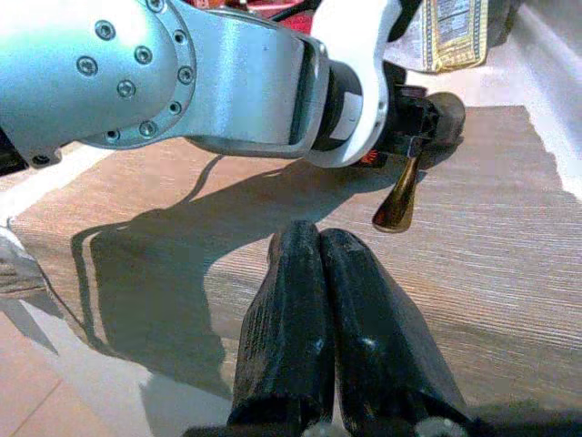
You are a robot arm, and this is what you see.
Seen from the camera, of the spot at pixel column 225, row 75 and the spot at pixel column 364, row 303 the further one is the spot at pixel column 225, row 75.
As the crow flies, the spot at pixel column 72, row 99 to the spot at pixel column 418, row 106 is 16.2 centimetres.
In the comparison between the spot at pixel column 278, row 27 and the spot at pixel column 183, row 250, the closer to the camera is the spot at pixel column 278, row 27.
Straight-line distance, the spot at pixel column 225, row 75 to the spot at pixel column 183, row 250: 10.0 centimetres.
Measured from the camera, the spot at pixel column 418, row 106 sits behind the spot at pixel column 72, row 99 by 8.4 centimetres.
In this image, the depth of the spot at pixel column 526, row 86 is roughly 32.5 centimetres.
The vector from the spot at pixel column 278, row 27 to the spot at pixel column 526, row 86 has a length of 28.6 centimetres.
